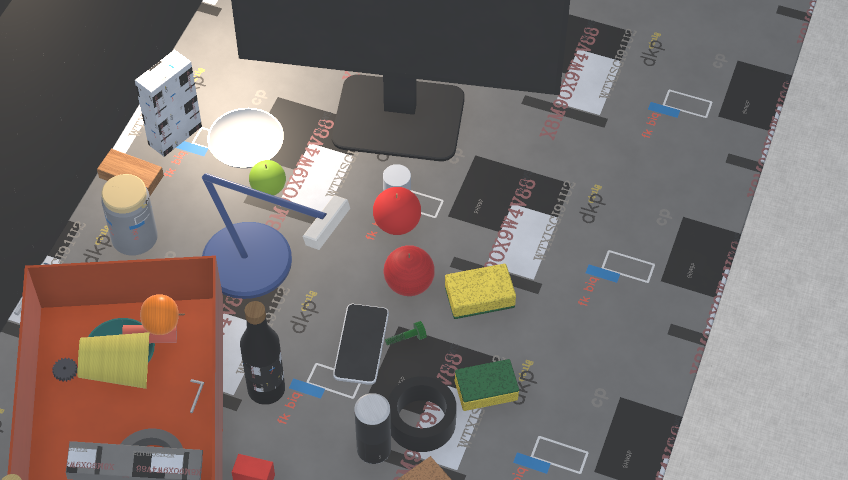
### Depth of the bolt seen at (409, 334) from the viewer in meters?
roughly 2.66 m

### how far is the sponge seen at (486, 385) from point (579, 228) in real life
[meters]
roughly 0.37 m

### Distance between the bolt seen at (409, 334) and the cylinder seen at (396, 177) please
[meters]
roughly 0.30 m

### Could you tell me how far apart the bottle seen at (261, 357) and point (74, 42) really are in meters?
roughly 0.90 m

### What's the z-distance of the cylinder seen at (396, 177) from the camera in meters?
roughly 2.82 m

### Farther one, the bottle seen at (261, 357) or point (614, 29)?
point (614, 29)

